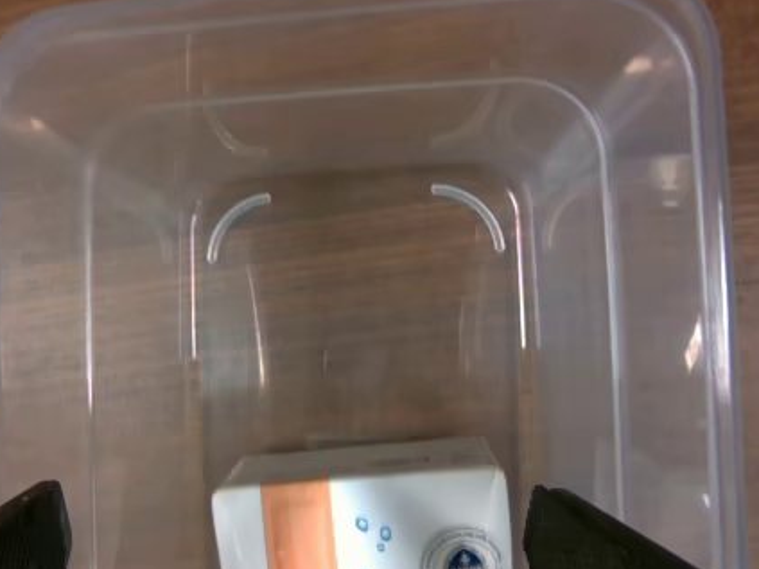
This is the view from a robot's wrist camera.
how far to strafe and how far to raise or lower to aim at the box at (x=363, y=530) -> right by 13 mm / down by 47 mm
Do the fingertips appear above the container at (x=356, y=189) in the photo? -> no
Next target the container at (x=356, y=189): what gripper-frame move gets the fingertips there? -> right by 14 mm / up by 21 mm / forward by 127 mm
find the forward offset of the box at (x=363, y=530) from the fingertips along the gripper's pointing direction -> around 41 mm
